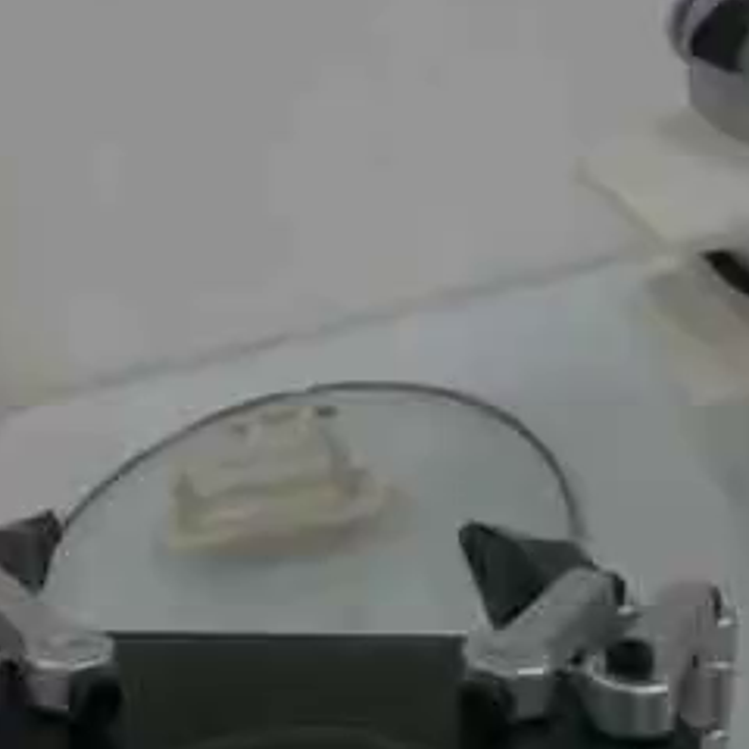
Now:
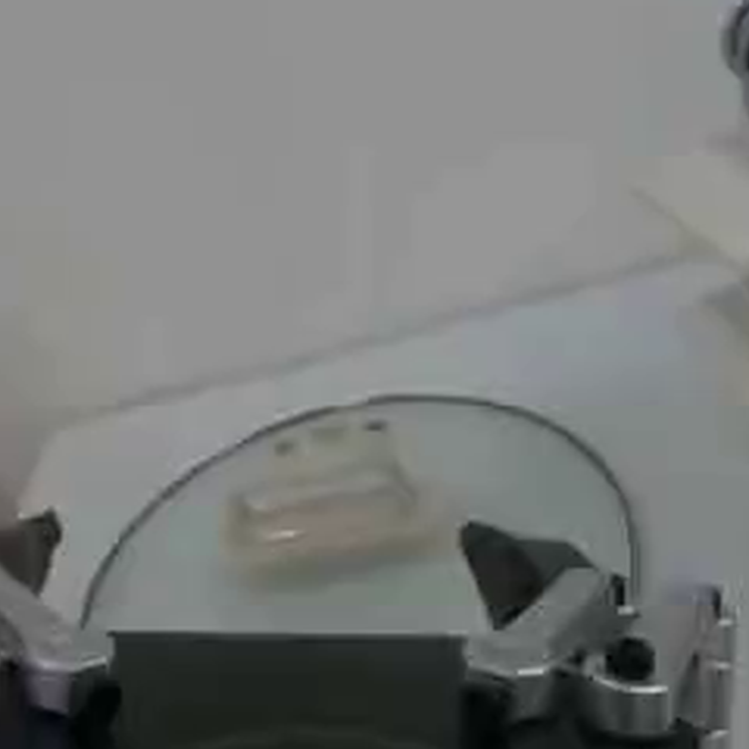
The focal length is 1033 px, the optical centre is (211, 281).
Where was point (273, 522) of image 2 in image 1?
[217, 508]
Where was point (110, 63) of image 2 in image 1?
[69, 41]
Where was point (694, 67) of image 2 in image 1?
[652, 60]
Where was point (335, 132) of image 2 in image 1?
[294, 117]
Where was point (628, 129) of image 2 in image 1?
[586, 121]
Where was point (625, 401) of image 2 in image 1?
[574, 390]
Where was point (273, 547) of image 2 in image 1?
[217, 533]
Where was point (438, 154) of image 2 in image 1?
[397, 141]
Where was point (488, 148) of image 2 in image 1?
[446, 136]
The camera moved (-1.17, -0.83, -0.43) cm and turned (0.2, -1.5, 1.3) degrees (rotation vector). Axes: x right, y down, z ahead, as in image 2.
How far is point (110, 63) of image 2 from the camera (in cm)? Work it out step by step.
Same point in image 1: (69, 41)
Lens distortion: small
Without the rotation = (69, 41) rotated by (-0.2, 1.5, -1.3) degrees = (91, 49)
Shift in x = 91 − 110 = -19 px
Pixels from centre = 91 − 211 = -120 px
Depth = (focal length × move right − pixels from centre × move ahead) / shift = (1033 × (-1.17) − (-120) × (-0.43)) / (-19) = (-1208.61 − 51.6) / (-19) = -1260.21 / (-19) = 66.3 cm
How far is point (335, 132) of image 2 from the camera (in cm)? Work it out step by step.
Same point in image 1: (294, 117)
Lens distortion: small
Without the rotation = (294, 117) rotated by (-0.2, 1.5, -1.3) degrees = (318, 118)
Shift in x = 318 − 335 = -17 px
Pixels from centre = 318 − 211 = 107 px
Depth = (focal length × move right − pixels from centre × move ahead) / shift = (1033 × (-1.17) − 107 × (-0.43)) / (-17) = (-1208.61 − (-46.01)) / (-17) = -1162.6 / (-17) = 68.4 cm
